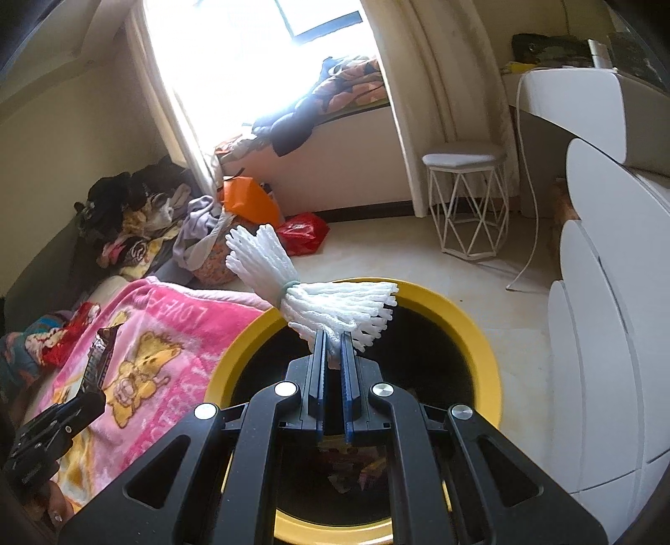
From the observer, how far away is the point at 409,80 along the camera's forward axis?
2.591 feet

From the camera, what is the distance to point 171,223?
1.56 metres

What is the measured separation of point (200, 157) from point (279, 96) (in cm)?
71.7

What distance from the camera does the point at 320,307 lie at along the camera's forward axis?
149mm

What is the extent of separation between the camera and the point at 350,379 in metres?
0.08

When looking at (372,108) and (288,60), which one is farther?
(288,60)

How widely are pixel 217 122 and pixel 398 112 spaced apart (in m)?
1.62

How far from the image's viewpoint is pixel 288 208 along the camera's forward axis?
173.1cm

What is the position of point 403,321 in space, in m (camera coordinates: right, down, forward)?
(0.076, 0.050, 0.268)

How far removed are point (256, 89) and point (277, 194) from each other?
3.250ft

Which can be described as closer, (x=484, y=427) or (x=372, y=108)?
(x=484, y=427)

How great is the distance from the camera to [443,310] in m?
0.23

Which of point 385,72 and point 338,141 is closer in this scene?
point 385,72

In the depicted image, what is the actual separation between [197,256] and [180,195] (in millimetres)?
611

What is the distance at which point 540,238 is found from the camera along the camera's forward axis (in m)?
0.89

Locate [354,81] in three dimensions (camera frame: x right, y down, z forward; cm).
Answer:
(10.4, -97.5, 102.0)

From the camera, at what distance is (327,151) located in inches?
52.86

